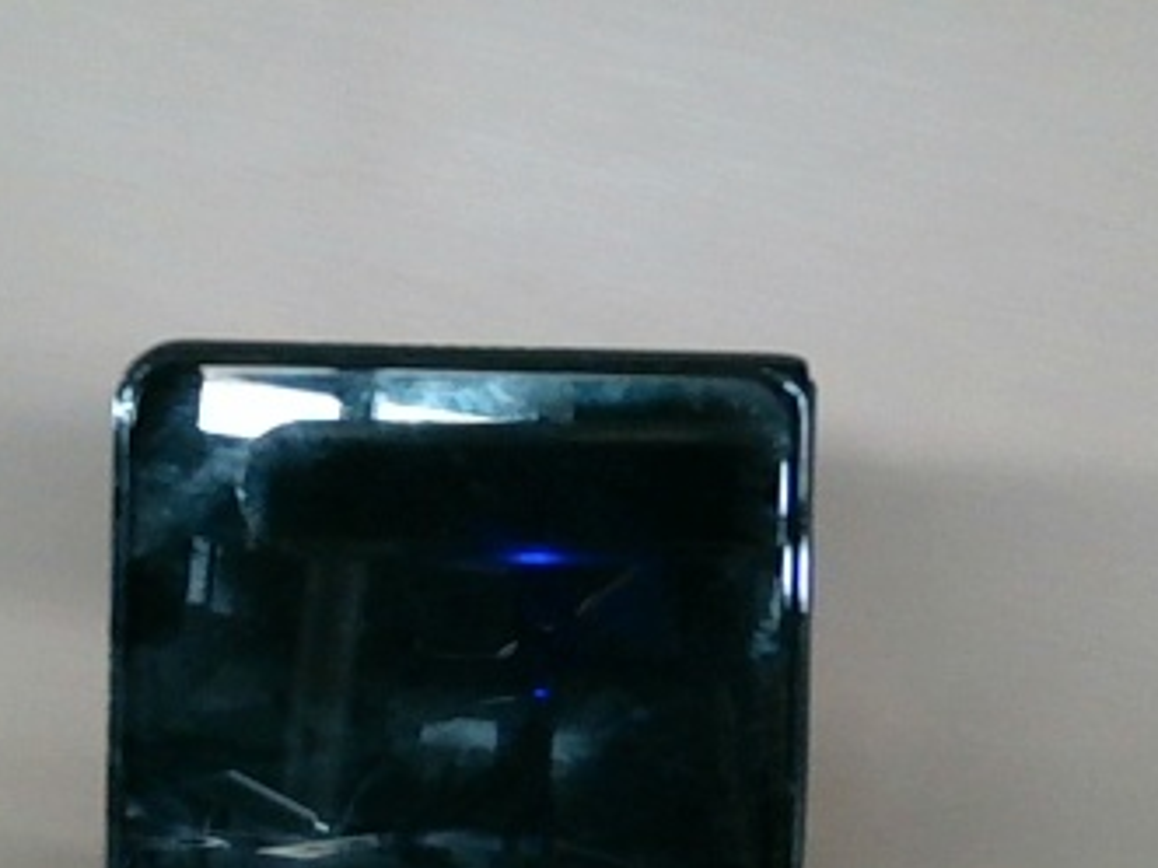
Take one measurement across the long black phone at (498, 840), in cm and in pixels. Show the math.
Actual size ≈ 6.8 cm
Endpoints: (111, 833), (800, 847)
Size in pixels = sqrt((800 - 111)^2 + (847 - 833)^2) = 689 px
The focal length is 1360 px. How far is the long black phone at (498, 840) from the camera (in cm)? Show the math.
Depth = focal length * actual size / size in pixels = 1360 * 6.8 / 689 = 13.4 cm
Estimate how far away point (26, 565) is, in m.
0.215
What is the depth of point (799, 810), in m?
0.135
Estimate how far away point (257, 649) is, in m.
0.132
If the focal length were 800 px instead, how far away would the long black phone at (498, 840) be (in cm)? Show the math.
Depth = focal length * actual size / size in pixels = 800 * 6.8 / 689 = 7.9 cm
